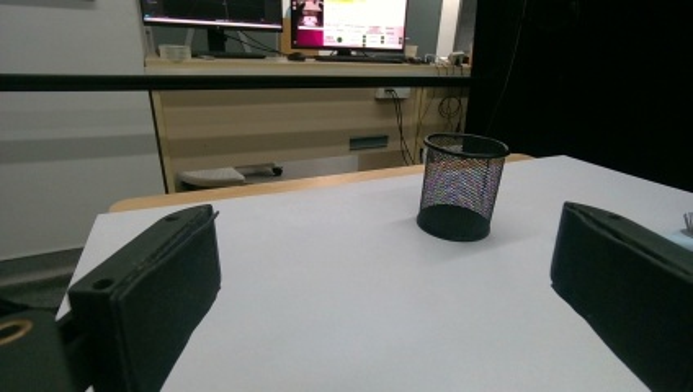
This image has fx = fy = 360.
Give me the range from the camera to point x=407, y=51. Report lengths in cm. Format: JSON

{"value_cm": 196.0}

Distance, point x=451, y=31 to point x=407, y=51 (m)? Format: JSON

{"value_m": 1.229}

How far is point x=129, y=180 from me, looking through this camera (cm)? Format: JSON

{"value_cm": 130.0}

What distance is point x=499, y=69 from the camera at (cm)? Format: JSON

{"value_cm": 142.1}

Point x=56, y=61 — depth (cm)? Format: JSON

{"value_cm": 108.4}

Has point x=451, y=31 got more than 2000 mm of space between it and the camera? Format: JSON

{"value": true}

